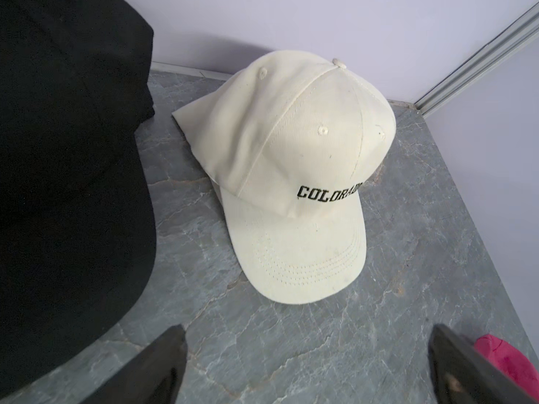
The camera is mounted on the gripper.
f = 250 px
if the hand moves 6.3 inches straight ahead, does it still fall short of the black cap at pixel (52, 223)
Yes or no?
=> no
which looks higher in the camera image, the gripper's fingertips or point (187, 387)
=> the gripper's fingertips
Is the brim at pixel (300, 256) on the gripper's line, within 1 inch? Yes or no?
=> no
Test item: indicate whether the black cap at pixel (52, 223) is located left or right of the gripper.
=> left
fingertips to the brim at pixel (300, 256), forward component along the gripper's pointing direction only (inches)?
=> roughly 5.4 inches
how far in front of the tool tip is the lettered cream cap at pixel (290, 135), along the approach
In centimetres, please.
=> roughly 13.3 centimetres
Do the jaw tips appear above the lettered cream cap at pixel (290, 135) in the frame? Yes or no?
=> no
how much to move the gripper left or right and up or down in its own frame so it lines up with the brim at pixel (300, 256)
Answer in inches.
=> 0.1 inches to the left; 2.9 inches down
